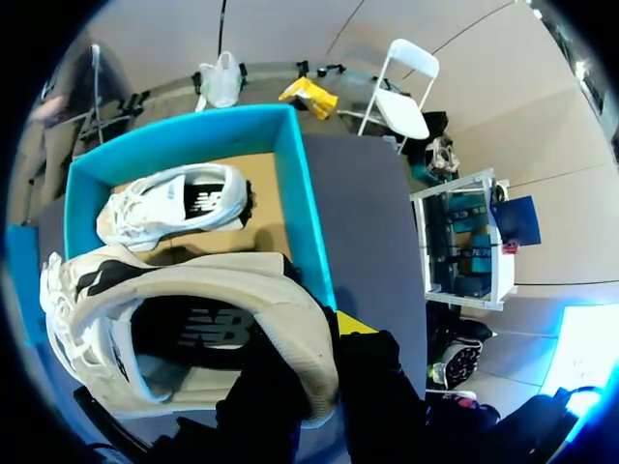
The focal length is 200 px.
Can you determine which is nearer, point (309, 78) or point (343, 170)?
point (343, 170)

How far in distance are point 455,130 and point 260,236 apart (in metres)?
2.128

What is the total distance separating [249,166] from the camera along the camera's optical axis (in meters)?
0.334

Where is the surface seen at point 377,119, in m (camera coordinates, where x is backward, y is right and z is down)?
(-1.072, 0.334, -0.729)

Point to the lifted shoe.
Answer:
(185,319)

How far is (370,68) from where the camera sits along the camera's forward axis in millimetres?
1321

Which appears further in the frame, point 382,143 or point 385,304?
point 382,143

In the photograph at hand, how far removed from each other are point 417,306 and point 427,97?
1892 mm

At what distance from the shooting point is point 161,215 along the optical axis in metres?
0.197

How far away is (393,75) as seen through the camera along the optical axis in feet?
4.656

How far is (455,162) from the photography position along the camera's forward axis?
133.8 centimetres

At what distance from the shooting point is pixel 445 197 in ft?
3.849

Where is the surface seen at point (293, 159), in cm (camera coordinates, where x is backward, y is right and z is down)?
(-24.9, -3.9, -10.1)

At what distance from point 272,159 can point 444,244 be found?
1.263 m

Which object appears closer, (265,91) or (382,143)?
(382,143)

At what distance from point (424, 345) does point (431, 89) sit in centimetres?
195.2

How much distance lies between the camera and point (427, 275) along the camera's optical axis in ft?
4.534

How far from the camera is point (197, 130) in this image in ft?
0.689
